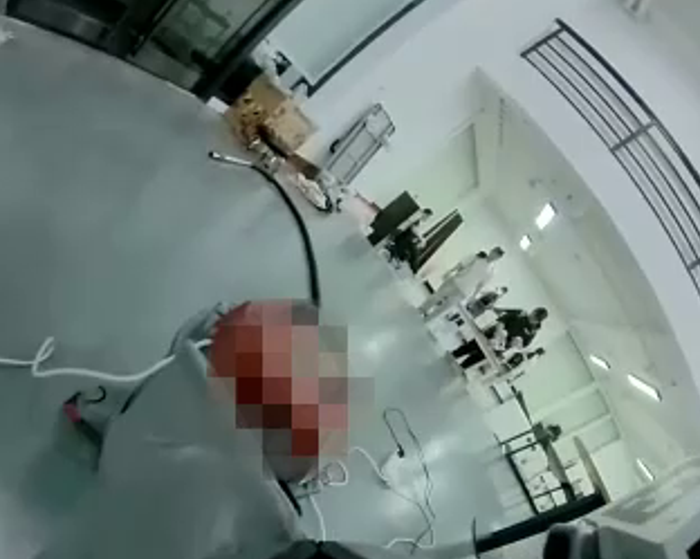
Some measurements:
Find the depth of pixel (x=624, y=486). Roughly is fine. Reply in plain English.
=> Close to 5.2 m.
Find the depth of pixel (x=514, y=151). Roughly is fine. Reply in plain English.
=> Close to 5.1 m.
Find the depth of pixel (x=261, y=418). Roughly is fine. Reply in plain English.
=> Close to 0.3 m.
Find the depth of pixel (x=21, y=346). Roughly is fine. Reply in plain English.
=> Close to 0.5 m.
